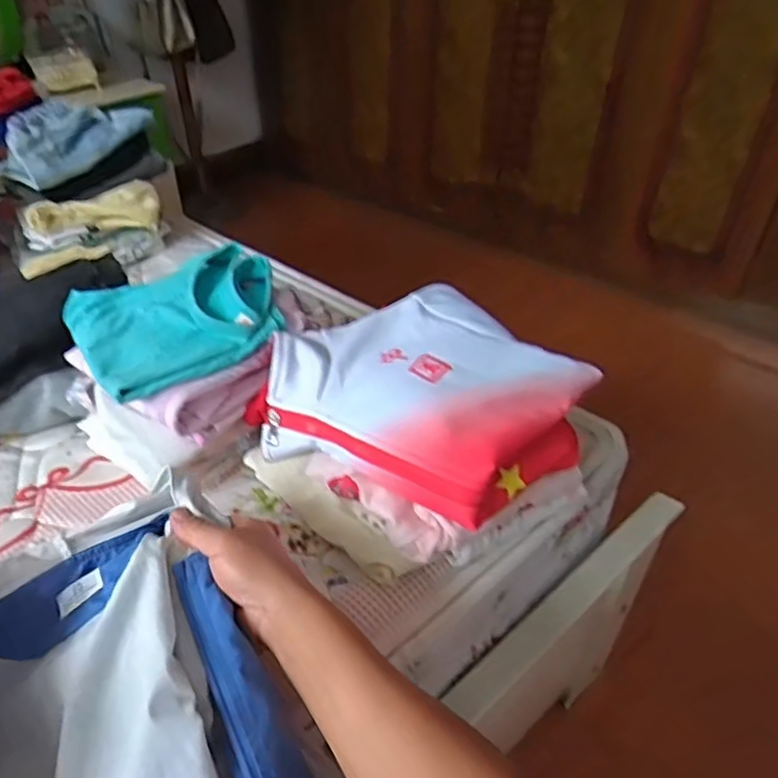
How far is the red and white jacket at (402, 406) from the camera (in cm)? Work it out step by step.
Endpoints: (273, 343), (577, 450)
Actual span ~ 29.0 cm
Span in pixels = sqrt((577 - 273)**2 + (450 - 343)**2) = 322 px
Focal length ~ 650 px
Depth = focal length * actual span / span in pixels = 650 * 29.0 / 322 = 58.5 cm
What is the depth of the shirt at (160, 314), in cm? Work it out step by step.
Endpoints: (73, 342), (273, 281)
Actual span ~ 20.6 cm
Span in pixels = sqrt((273 - 73)**2 + (342 - 281)**2) = 209 px
Depth = focal length * actual span / span in pixels = 650 * 20.6 / 209 = 64.1 cm
